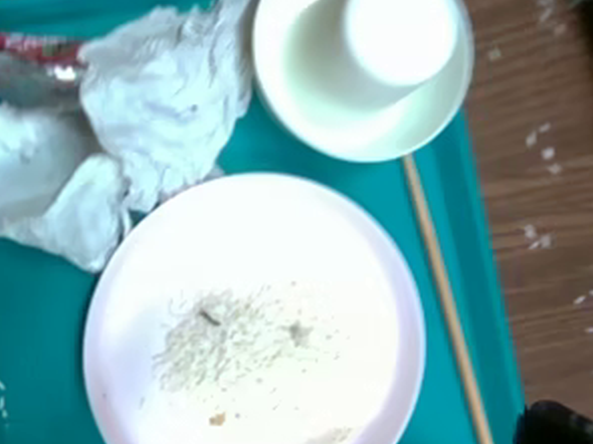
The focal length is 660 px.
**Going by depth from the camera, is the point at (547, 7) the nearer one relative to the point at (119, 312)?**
No.

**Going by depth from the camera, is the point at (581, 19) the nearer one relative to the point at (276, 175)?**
No.

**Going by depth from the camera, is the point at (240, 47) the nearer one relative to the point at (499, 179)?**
Yes.

